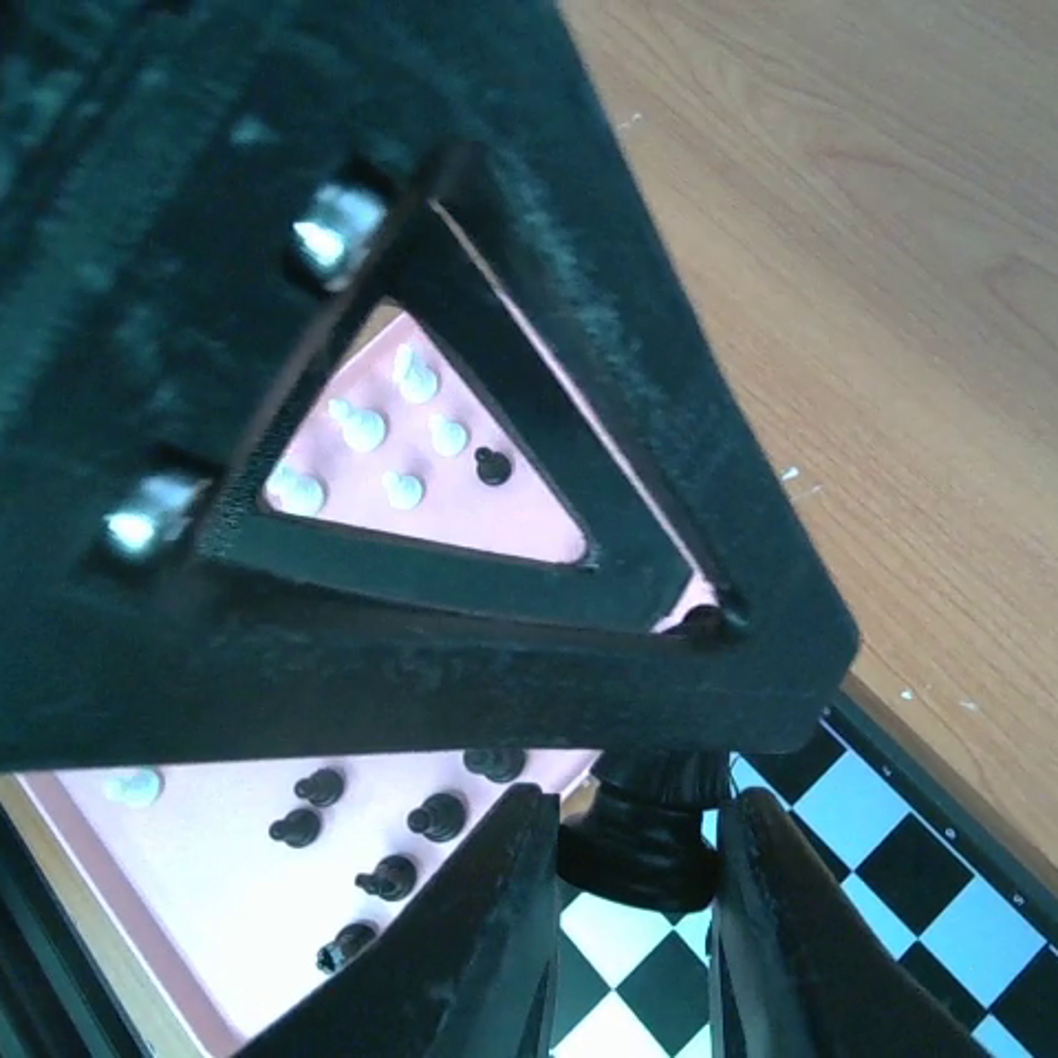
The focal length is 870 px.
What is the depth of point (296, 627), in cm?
6.2
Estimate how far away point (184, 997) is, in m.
0.343
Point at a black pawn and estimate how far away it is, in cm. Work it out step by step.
Pixel: (441, 816)
Endpoints: (408, 817), (463, 817)
Apparent size = 463 - 408 = 55 px
Actual size ≈ 2.2 cm
Distance from the camera = focal length * actual size / apparent size = 870 * 2.2 / 55 = 34.8 cm
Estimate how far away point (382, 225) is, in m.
0.060
